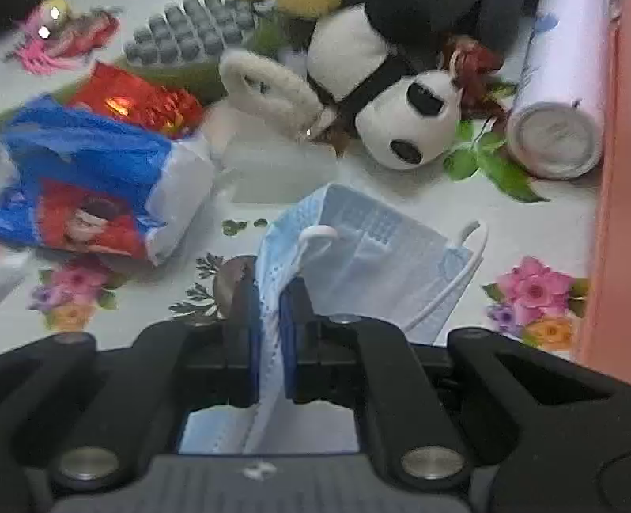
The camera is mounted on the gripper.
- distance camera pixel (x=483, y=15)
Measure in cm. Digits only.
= 38.0
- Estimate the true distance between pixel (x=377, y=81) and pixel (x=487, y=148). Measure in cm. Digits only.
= 8.6
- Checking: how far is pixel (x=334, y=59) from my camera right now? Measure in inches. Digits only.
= 12.9
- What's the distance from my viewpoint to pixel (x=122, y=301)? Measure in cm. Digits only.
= 31.2
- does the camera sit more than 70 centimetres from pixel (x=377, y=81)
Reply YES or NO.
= NO
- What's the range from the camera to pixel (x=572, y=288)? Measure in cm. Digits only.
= 28.7
